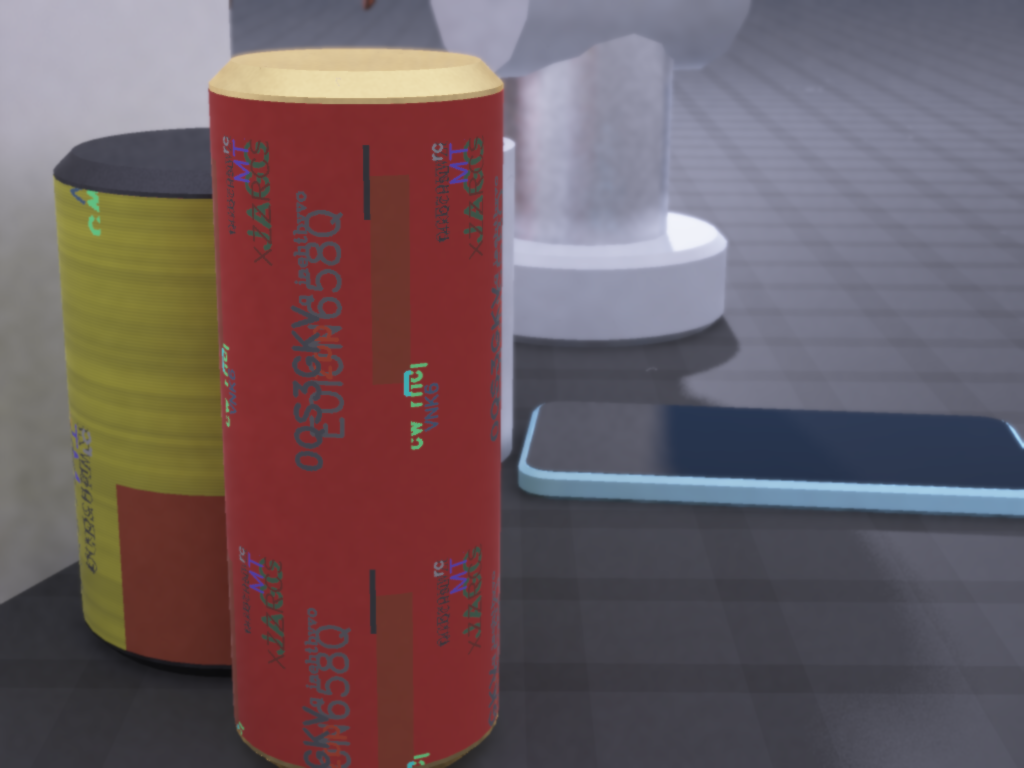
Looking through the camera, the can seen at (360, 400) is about 288 mm away.
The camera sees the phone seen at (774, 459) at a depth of 475 mm.
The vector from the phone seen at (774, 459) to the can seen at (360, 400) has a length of 214 mm.
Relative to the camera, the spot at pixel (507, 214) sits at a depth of 477 mm.
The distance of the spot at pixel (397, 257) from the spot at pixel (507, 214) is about 198 mm.
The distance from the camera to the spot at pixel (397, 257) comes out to 282 mm.
